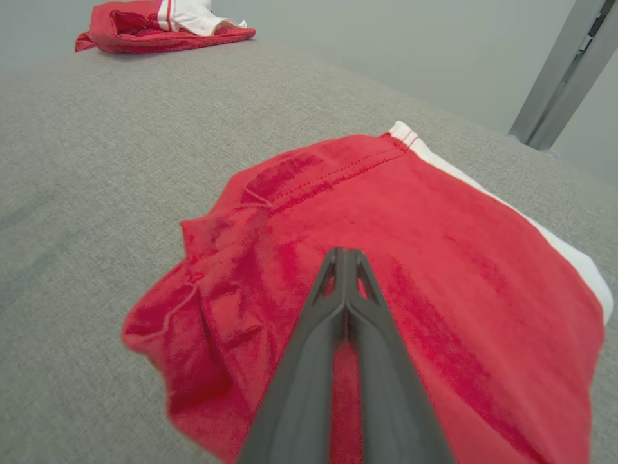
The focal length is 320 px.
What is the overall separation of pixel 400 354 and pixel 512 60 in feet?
1.989

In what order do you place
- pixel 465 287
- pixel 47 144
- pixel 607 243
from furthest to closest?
pixel 47 144, pixel 607 243, pixel 465 287

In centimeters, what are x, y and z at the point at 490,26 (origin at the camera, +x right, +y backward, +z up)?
(29.1, -48.0, 33.1)

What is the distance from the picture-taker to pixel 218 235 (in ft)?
0.395

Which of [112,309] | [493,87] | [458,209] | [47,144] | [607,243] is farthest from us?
[493,87]

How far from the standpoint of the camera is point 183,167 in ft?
0.789

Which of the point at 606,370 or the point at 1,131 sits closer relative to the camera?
the point at 606,370

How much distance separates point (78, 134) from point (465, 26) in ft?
1.871

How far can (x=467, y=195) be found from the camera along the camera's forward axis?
0.144 m

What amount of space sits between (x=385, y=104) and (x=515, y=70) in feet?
1.097

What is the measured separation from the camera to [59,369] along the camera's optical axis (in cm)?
15.6

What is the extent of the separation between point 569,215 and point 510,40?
406 mm

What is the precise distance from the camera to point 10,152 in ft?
0.852

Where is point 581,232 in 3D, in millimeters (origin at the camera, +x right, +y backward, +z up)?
(195, -209, -1)

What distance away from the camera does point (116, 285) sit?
181 millimetres

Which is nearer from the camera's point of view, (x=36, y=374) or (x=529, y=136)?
(x=36, y=374)

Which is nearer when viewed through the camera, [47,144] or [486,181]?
[486,181]

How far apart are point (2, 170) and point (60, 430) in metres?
0.210

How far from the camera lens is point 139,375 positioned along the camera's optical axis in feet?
0.498

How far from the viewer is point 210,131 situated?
27.1 centimetres

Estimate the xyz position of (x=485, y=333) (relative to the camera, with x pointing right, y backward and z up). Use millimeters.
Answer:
(62, -106, -35)

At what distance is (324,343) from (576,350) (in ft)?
0.354

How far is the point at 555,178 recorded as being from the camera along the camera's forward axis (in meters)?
0.255
